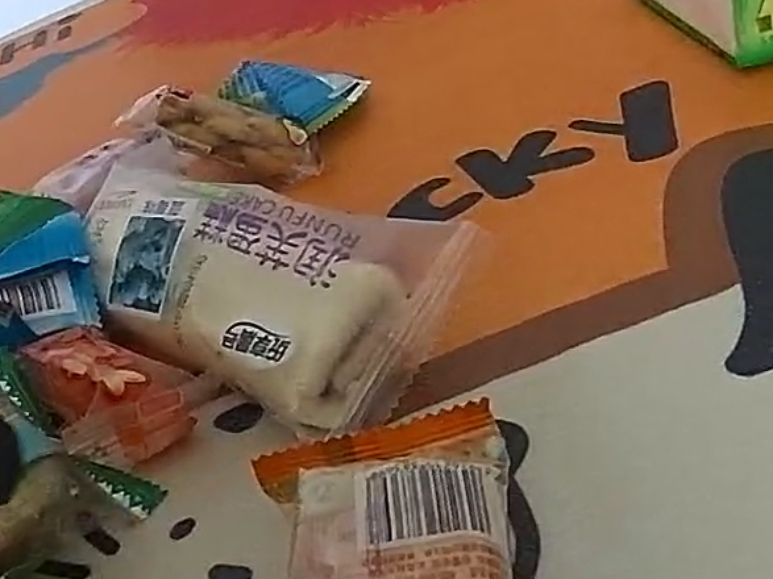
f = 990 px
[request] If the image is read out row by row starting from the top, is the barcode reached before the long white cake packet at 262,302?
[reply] No.
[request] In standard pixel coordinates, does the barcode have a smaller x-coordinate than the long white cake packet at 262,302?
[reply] No.
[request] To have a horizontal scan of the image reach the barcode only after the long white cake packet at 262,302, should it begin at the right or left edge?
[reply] Left.
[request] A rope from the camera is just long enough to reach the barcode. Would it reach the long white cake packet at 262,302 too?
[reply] No.
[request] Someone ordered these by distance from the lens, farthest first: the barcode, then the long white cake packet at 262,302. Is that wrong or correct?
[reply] Wrong.
